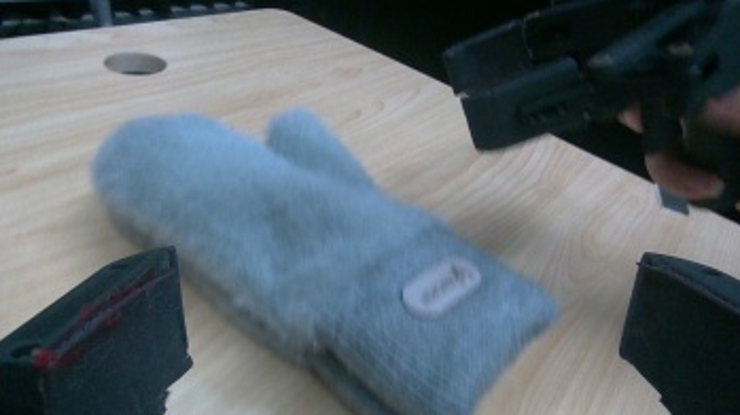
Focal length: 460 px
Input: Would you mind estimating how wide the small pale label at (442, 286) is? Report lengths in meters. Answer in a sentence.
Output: The breadth of the small pale label at (442, 286) is about 0.017m.
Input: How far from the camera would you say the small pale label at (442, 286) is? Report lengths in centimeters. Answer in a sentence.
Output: From the lens, the small pale label at (442, 286) is about 17.2cm away.
